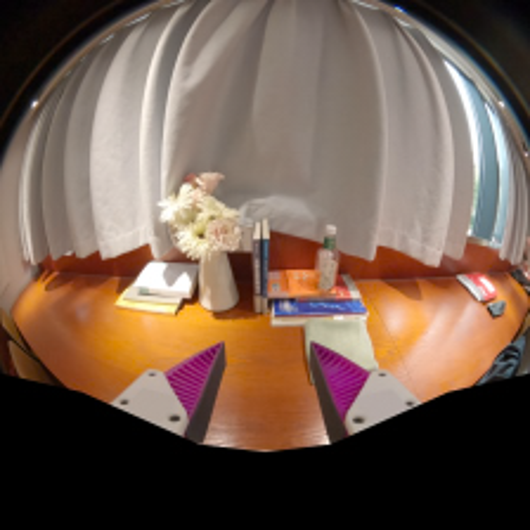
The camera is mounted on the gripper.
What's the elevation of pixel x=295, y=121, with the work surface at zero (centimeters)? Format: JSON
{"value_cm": 55.7}
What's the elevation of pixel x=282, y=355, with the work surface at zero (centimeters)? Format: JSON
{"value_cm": 0.0}
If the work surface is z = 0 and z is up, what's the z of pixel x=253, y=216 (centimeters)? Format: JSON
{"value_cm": 25.2}
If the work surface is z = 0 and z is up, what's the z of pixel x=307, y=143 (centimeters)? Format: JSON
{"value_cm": 48.5}
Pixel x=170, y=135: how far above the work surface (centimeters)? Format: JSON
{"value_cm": 51.9}
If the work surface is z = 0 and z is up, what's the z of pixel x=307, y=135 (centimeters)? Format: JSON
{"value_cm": 51.3}
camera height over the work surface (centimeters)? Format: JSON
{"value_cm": 43.0}
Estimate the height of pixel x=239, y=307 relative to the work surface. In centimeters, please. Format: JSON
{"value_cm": 0.0}
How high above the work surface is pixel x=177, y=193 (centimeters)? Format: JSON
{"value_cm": 35.8}
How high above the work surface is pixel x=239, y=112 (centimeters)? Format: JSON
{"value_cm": 58.6}
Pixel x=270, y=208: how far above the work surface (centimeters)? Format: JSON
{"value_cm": 27.5}
